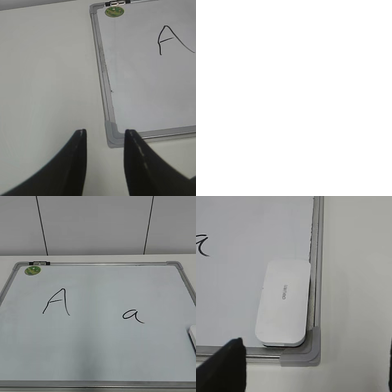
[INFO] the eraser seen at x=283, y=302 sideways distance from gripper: left: 1.6 in
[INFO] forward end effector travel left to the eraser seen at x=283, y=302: 9.0 in
